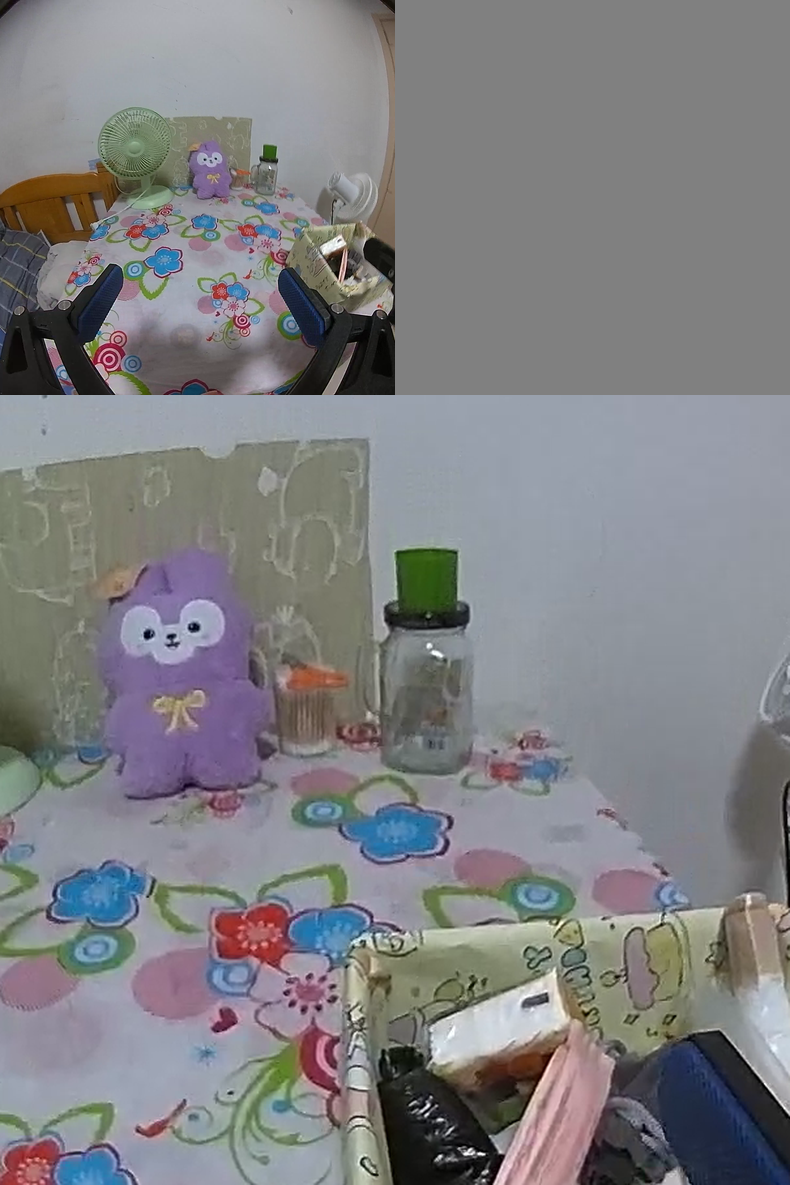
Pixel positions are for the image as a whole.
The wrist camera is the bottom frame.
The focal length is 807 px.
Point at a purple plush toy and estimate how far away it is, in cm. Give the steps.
Position in the image: (187, 678)
Edges: (103, 681), (251, 665)
Apparent span = √((251 - 103)² + (681 - 665)²) = 149 px
True span ≈ 13.0 cm
Distance from the camera = focal length × true span / apparent span = 807 × 13.0 / 149 = 70.4 cm
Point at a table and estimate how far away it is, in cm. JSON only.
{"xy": [123, 958], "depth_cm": 47.0}
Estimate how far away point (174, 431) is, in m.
0.68
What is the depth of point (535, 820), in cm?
60.3
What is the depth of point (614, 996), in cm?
32.1
